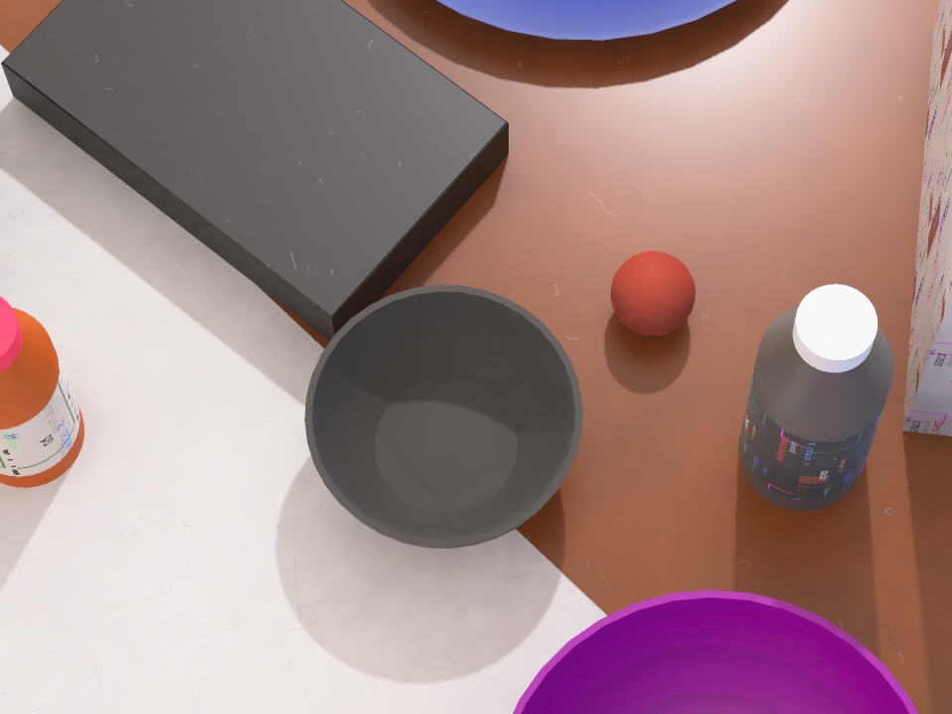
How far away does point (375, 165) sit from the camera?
1.232m

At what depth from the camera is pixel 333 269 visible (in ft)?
3.988

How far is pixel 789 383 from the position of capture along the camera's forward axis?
1108 millimetres

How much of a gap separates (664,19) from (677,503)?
213mm

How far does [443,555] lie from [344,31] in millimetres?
229

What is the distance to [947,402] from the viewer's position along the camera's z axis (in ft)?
3.885

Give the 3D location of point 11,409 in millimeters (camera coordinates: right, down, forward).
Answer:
(-179, 20, 1139)

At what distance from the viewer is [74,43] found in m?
1.254

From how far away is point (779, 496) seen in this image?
3.936 feet

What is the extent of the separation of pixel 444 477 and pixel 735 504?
0.120 m

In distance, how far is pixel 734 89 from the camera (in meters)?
1.279

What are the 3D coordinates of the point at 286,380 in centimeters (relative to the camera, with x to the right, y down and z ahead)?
(-7.9, 1.0, 123.5)

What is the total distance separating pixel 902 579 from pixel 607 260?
184mm

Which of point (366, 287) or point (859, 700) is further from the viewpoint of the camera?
point (366, 287)

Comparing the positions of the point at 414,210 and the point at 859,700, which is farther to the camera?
the point at 414,210

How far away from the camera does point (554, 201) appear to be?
1262mm

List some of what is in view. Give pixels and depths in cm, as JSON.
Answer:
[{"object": "bowl", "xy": [443, 416], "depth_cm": 122.3}, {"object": "ball", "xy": [653, 293], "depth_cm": 120.9}]
